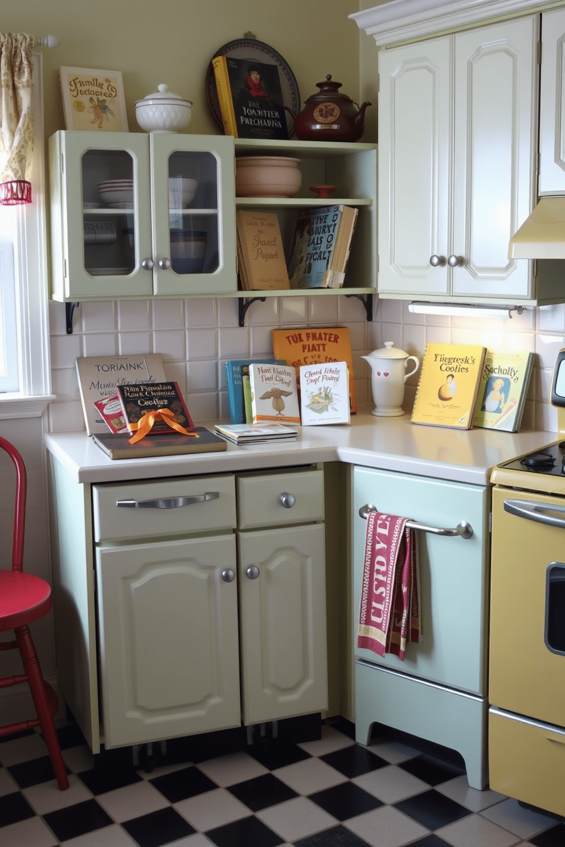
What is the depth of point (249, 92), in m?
2.896
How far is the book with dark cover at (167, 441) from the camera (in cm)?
250.0
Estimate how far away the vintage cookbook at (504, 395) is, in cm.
277.0
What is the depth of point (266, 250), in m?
2.947
